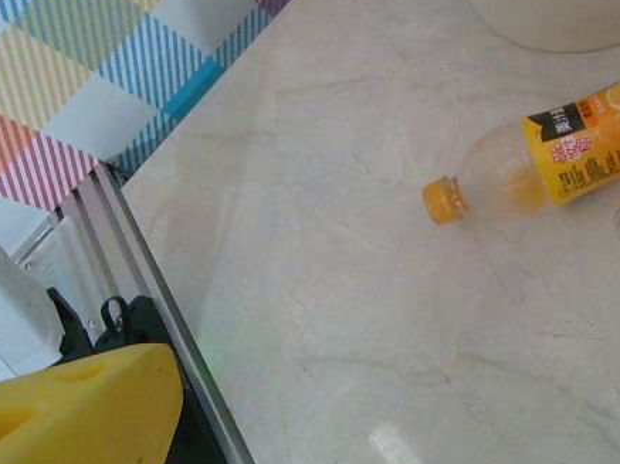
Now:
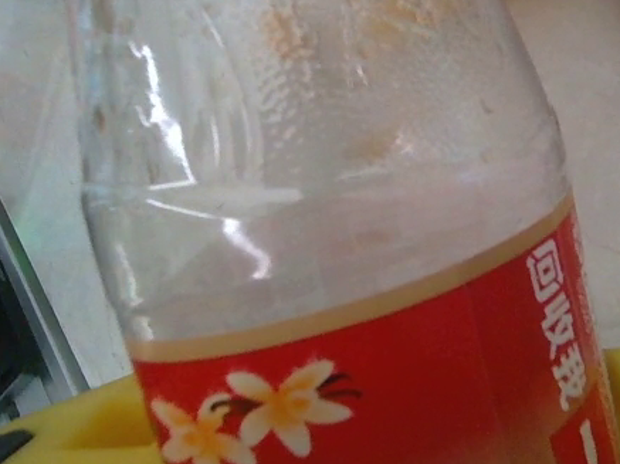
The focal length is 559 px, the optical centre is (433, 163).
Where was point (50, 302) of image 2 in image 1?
[232, 416]
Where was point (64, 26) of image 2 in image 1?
[232, 165]
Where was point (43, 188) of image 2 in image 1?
[220, 310]
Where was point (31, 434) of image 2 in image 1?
on the gripper
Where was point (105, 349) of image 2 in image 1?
out of view
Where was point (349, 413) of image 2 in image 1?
out of view
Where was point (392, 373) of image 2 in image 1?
out of view
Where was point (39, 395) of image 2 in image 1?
out of view
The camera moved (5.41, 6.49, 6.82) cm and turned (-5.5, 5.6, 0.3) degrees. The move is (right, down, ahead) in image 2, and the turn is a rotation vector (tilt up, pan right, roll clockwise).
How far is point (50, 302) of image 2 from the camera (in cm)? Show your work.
In image 1: (232, 416)
Lens distortion: small
Without the rotation = (232, 416) rotated by (5.5, -5.6, -0.3) degrees = (178, 364)
Shift in x = 178 - 50 = 128 px
Pixels from centre = 178 - 433 = -255 px
Depth = (focal length × move right - pixels from centre × move ahead) / shift = (559 × 5.41 - (-255) × 6.82) / 128 = (3024.19 - (-1739.1)) / 128 = 4763.29 / 128 = 37.2 cm
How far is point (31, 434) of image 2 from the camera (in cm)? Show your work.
In image 1: it moves with the camera, so can't triangulate
Estimated depth ≈ 6.3 cm
